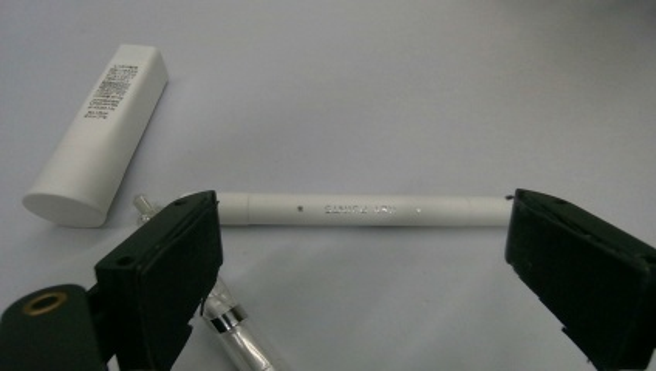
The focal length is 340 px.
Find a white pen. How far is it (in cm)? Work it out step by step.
Pixel: (359, 209)
Endpoints: (364, 194), (364, 225)
Size in pixels = 225 - 194 = 31 px
True size ~ 1.3 cm
Distance = focal length * true size / size in pixels = 340 * 1.3 / 31 = 14.3 cm
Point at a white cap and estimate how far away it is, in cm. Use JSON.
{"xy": [101, 132], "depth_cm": 13.0}
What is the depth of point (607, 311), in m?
0.061
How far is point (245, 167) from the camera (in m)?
0.153
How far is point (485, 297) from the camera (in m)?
0.130
